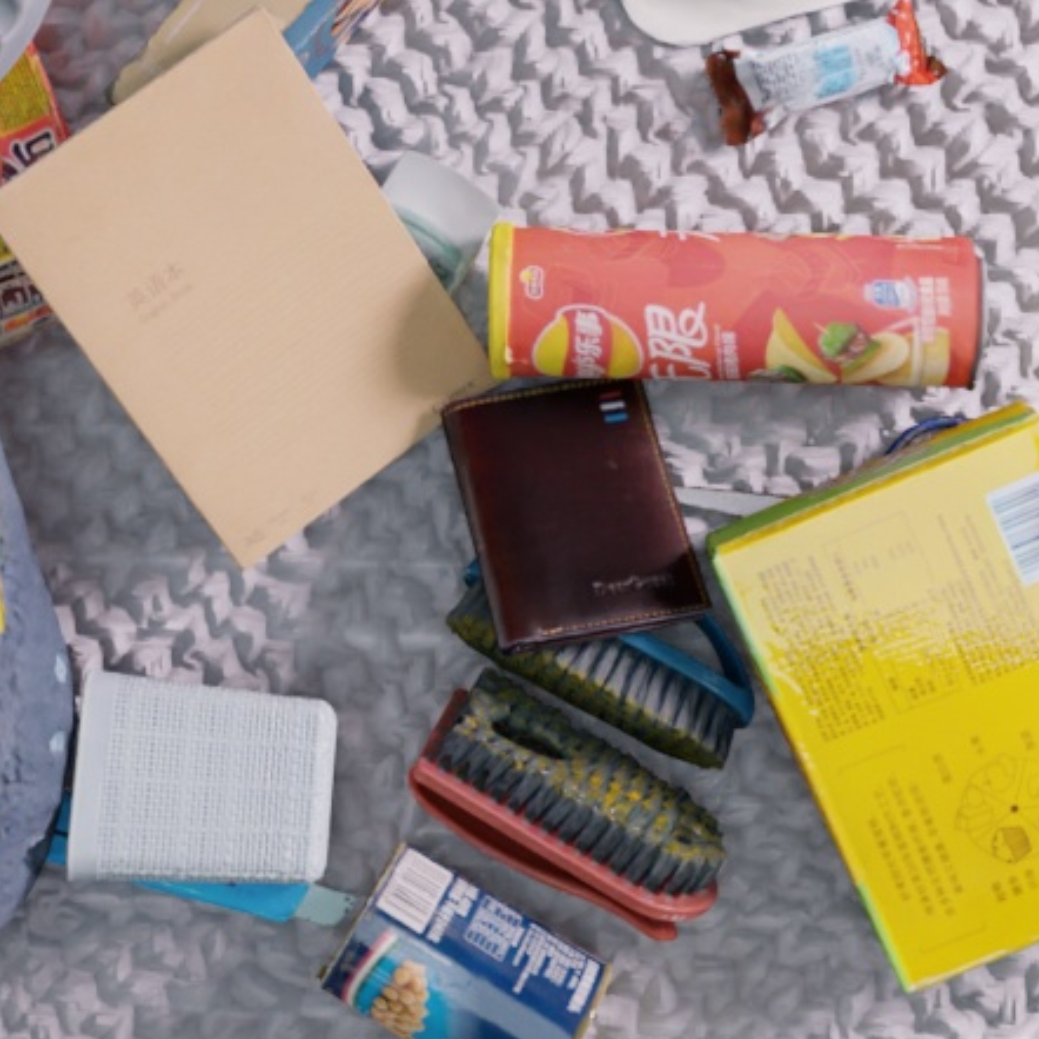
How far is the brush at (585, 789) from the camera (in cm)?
96.9
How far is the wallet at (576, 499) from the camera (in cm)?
96.0
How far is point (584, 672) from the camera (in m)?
0.944
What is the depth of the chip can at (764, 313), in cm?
96.2
